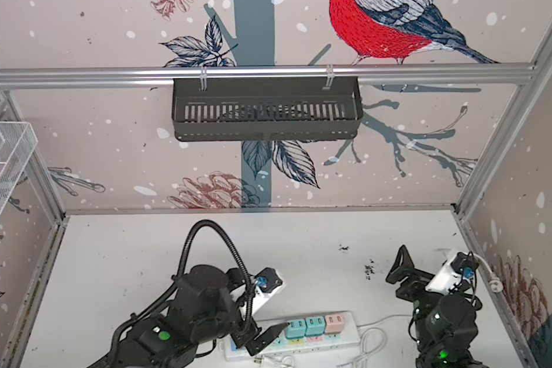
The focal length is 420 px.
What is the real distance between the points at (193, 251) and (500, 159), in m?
0.928
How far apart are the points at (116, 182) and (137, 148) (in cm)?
13.9
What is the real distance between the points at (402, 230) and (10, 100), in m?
1.055
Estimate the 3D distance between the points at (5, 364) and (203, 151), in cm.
71.0
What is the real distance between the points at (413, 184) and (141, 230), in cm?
78.7
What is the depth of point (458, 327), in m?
0.645
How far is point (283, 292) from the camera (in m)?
0.677
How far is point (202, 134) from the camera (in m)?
0.927
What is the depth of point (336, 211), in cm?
126.4
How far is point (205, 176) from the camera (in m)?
1.194
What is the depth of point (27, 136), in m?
0.899
